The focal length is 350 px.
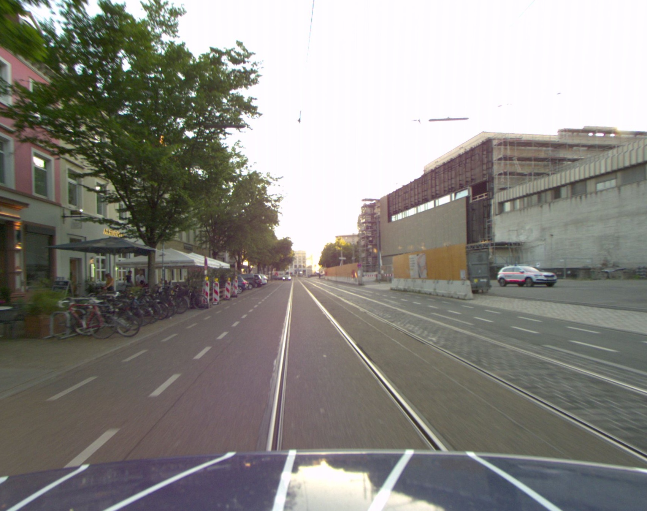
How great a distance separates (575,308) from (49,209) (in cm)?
2228

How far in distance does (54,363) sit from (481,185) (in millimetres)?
69712

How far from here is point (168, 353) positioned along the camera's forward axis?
7.38 metres

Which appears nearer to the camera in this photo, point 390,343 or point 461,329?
point 390,343

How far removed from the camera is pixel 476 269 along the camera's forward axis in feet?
73.1

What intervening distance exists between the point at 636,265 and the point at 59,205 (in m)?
43.3

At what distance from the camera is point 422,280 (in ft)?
83.1

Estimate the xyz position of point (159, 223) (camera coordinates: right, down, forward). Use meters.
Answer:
(-7.10, -1.37, 14.39)

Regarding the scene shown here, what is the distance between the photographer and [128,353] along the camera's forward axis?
24.7ft

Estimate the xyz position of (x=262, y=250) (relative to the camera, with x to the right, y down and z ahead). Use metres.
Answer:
(-8.42, -0.50, 46.12)

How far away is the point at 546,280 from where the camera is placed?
25.2 metres

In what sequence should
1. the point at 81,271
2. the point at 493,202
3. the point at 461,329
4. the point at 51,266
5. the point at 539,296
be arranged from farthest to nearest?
the point at 493,202 > the point at 539,296 > the point at 81,271 > the point at 51,266 > the point at 461,329

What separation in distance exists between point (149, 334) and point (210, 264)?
9852mm

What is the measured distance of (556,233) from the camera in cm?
4058

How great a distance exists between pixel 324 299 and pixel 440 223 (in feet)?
151

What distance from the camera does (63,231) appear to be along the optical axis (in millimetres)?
15152

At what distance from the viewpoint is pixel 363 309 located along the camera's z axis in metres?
15.4

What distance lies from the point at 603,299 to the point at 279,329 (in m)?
15.0

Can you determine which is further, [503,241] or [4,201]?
[503,241]

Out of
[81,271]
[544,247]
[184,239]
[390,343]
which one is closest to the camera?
[390,343]

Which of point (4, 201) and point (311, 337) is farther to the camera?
point (4, 201)

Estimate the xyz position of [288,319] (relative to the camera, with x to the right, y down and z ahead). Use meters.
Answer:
(-1.33, 2.34, 12.32)

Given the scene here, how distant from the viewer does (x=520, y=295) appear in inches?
793
